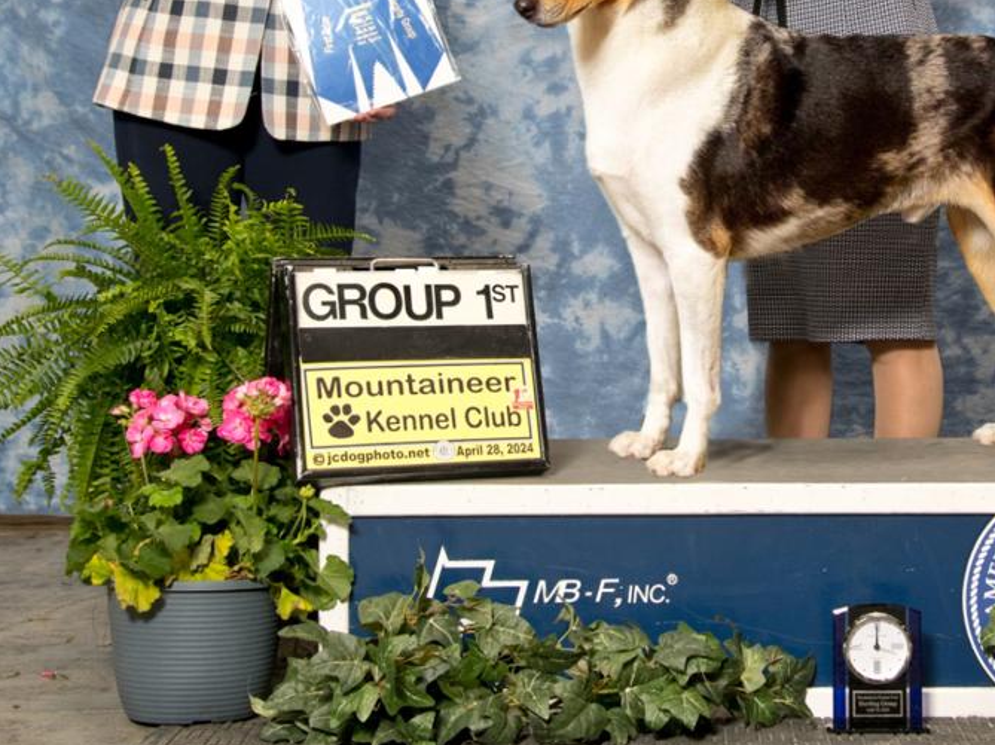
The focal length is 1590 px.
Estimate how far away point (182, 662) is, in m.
2.732
